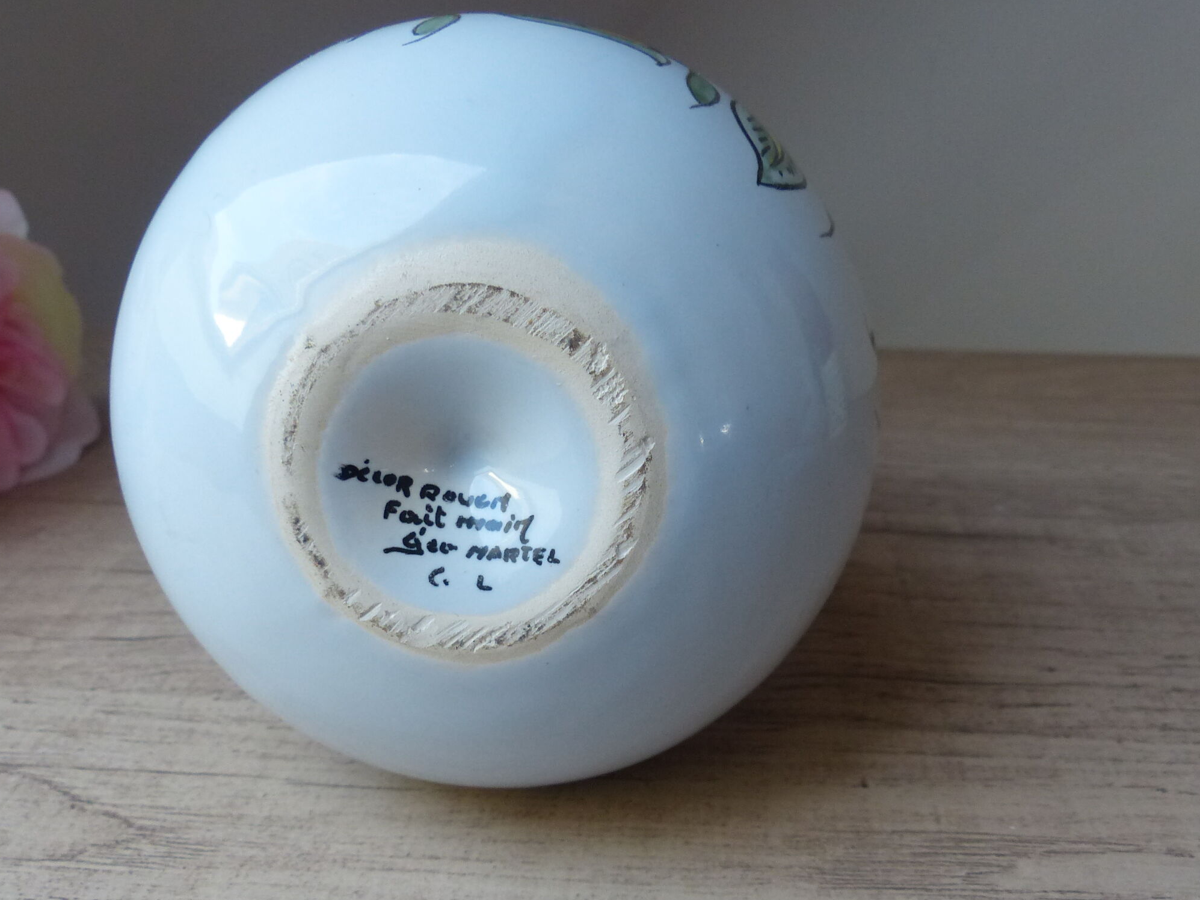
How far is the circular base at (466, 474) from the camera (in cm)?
14.1
